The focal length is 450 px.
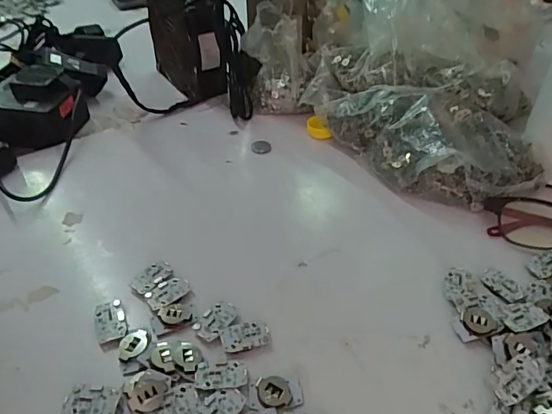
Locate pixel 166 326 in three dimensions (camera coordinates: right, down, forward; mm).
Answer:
(-70, 76, 290)

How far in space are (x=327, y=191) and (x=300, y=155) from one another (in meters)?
0.06

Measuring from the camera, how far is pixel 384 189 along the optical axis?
39.9 centimetres

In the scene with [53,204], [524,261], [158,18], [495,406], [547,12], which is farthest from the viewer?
[158,18]

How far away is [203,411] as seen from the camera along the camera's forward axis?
0.806 ft

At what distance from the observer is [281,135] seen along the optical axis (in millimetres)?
477

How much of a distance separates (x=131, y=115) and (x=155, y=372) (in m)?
0.34

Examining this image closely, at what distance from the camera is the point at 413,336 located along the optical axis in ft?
0.94

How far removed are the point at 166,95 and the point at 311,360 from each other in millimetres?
446

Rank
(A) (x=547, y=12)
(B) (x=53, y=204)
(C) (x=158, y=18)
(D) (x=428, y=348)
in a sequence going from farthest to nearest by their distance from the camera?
(C) (x=158, y=18), (A) (x=547, y=12), (B) (x=53, y=204), (D) (x=428, y=348)

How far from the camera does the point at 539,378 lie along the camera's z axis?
0.820ft

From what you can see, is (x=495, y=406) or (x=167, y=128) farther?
(x=167, y=128)

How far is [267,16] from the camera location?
0.49 metres

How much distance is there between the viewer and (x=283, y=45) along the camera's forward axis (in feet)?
1.54

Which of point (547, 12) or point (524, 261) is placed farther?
point (547, 12)

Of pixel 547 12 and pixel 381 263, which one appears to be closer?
pixel 381 263

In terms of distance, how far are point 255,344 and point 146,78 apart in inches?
18.10

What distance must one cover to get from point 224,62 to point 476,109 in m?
0.28

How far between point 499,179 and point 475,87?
10.5 centimetres

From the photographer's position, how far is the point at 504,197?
1.170 feet

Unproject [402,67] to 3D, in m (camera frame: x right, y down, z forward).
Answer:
(0.124, -0.136, 0.439)

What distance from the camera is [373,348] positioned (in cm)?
28.1

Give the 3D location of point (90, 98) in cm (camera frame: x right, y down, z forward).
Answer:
(-22.3, -13.1, 55.0)
